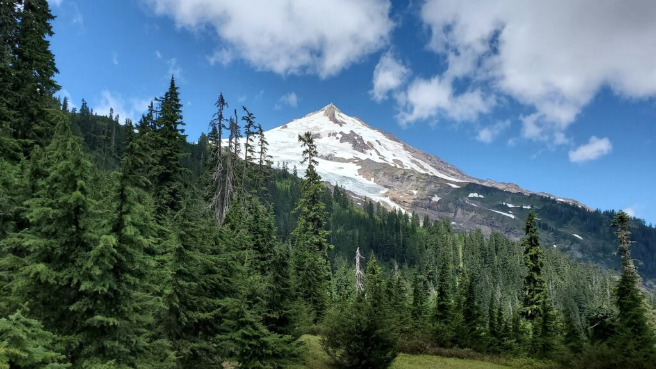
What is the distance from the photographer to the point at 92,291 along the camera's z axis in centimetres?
900

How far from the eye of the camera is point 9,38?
2367cm

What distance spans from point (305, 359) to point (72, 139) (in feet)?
54.7

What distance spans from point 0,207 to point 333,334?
597 inches

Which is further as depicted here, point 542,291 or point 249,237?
point 542,291

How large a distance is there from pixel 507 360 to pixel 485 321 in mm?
6922

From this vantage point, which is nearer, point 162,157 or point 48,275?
point 48,275

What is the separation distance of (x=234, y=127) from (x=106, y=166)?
5190 centimetres

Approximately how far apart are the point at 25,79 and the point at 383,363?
91.2ft

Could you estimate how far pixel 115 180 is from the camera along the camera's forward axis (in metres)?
10.2

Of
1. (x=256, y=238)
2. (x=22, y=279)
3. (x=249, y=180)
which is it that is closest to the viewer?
(x=22, y=279)

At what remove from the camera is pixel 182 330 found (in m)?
14.7

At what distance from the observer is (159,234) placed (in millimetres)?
19359

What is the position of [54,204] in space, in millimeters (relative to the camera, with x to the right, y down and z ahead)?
(-6979, 499, 9164)

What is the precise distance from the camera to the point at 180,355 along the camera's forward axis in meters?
14.0

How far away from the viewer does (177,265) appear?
1420cm

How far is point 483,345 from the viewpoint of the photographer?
1225 inches

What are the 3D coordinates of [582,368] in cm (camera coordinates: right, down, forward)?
(1482, 1071, 2094)

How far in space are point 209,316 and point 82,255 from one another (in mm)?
6562

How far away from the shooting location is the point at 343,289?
60.4 metres

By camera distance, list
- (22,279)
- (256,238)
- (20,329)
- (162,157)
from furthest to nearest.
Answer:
(256,238), (162,157), (22,279), (20,329)

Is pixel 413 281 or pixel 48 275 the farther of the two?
pixel 413 281

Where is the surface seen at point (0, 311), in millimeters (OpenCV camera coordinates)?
(-8360, 3234, 9172)
